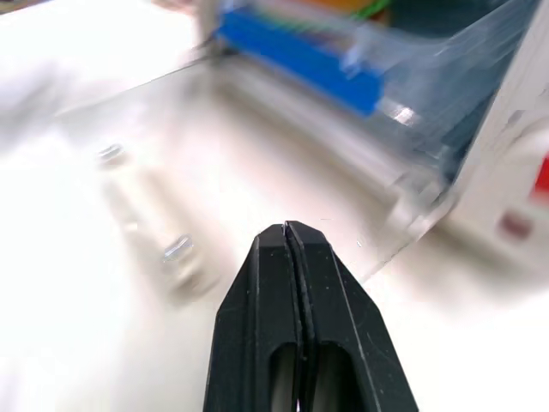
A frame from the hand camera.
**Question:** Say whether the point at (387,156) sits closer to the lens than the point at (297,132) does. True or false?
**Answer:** True.

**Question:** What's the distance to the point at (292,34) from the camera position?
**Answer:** 20.7 cm.

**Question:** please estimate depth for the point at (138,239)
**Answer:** 20.7 cm.

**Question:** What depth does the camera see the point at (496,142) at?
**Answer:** 14.1 cm.

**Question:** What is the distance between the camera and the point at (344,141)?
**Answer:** 22.1 cm.

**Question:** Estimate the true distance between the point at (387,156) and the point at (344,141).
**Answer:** 3.3 cm.

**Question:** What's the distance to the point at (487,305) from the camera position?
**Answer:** 16.3 cm.

